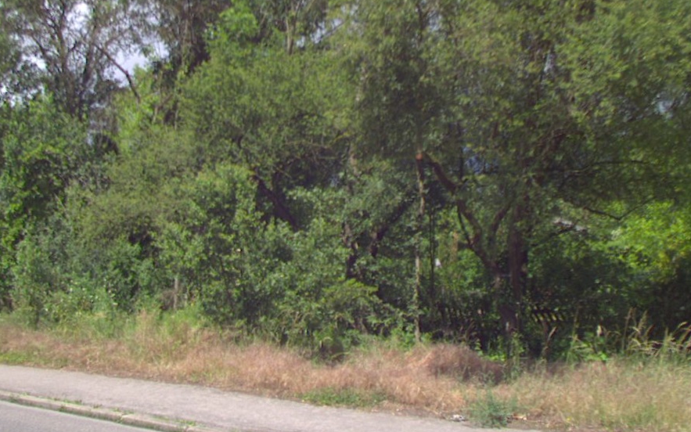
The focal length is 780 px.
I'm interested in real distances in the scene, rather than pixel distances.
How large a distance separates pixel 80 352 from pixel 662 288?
39.1 ft

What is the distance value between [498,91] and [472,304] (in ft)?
37.9

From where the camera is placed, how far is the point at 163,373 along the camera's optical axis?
35.5ft

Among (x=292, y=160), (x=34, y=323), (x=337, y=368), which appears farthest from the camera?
(x=292, y=160)

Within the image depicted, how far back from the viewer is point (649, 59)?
348 inches

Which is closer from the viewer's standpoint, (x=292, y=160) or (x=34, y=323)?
(x=34, y=323)

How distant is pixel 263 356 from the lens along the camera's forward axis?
401 inches

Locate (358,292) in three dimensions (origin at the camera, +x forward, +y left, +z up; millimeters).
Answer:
(12820, -165, -1208)

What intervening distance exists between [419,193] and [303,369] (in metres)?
6.90

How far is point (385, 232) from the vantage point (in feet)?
54.7

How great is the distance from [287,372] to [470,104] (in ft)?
12.5

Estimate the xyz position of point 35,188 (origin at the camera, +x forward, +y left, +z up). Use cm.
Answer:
(1884, 781, 71)

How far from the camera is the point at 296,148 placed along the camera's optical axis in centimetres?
1687

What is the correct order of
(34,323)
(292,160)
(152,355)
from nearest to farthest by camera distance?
(152,355) < (34,323) < (292,160)

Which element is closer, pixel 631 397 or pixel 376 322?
pixel 631 397

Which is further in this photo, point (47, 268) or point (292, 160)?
point (292, 160)

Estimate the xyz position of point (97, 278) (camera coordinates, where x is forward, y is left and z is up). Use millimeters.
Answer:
(17111, 5637, -1375)

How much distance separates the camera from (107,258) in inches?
734

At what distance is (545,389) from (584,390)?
37 centimetres

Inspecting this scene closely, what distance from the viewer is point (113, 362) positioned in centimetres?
1143

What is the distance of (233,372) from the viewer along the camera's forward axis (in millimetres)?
10223

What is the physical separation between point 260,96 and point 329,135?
2.13 meters

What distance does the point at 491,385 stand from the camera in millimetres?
8942
